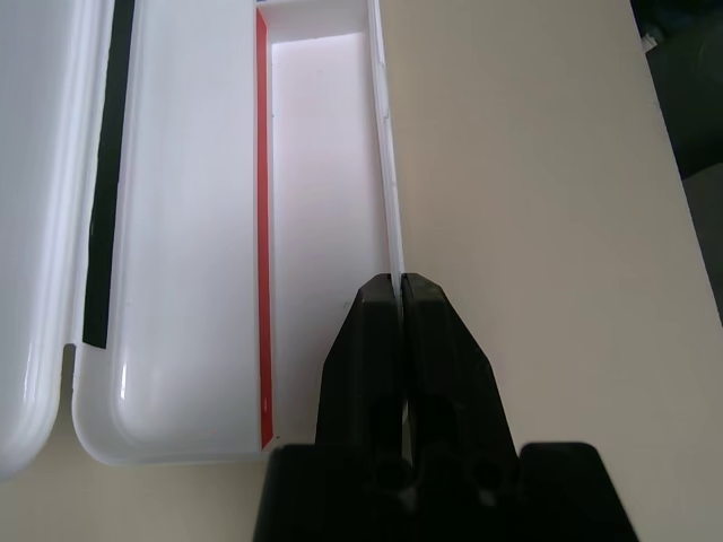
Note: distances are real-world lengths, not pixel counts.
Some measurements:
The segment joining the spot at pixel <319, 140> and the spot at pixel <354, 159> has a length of 13mm.
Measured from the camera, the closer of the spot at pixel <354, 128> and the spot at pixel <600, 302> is the spot at pixel <600, 302>.
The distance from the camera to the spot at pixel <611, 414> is 109mm.
